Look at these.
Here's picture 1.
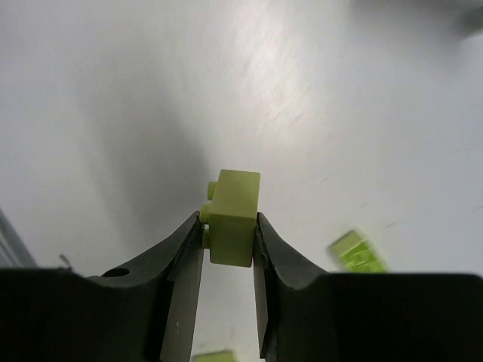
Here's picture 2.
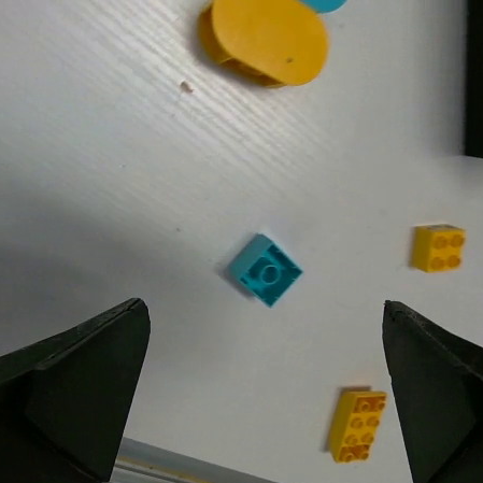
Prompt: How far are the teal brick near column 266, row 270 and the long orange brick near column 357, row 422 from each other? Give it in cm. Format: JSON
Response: {"estimate_cm": 15.6}

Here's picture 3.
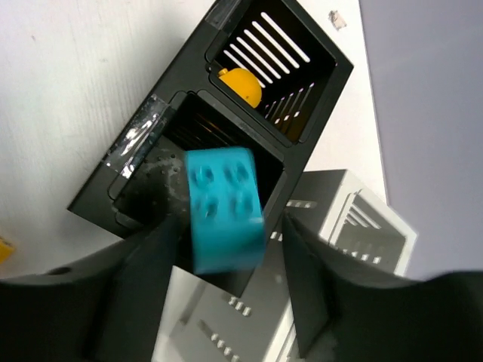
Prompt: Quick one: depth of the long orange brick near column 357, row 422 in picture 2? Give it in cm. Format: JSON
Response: {"estimate_cm": 33.3}

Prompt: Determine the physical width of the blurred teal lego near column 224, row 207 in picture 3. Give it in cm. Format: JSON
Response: {"estimate_cm": 3.2}

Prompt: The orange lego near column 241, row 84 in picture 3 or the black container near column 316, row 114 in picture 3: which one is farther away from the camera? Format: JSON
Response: {"estimate": "orange lego"}

